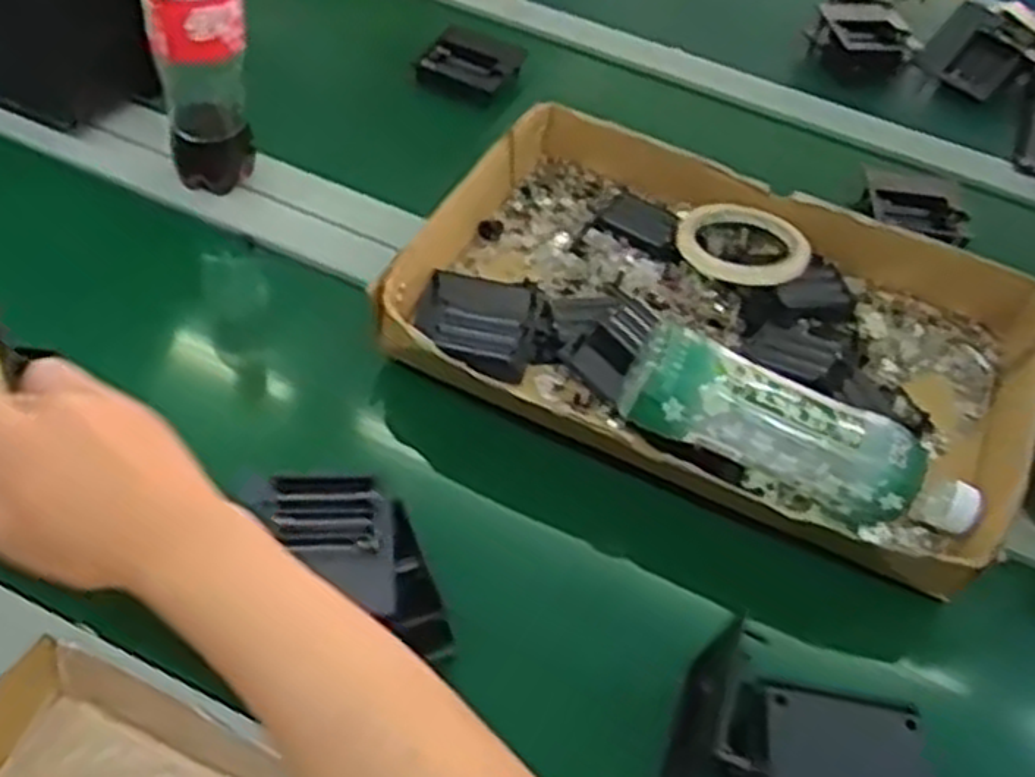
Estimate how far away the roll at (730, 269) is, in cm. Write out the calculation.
Endpoints: (675, 232), (811, 259)
True size ≈ 10.1 cm
Size in pixels = √((811 - 675)² + (259 - 232)²) = 139 px
Focal length ≈ 1020 px
Distance = focal length · true size / size in pixels = 1020 · 10.1 / 139 = 74.1 cm
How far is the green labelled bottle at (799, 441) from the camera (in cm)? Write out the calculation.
Endpoints: (633, 365), (979, 519)
True size ≈ 22.9 cm
Size in pixels = √((979 - 633)² + (519 - 365)²) = 379 px
Distance = focal length · true size / size in pixels = 1020 · 22.9 / 379 = 61.6 cm
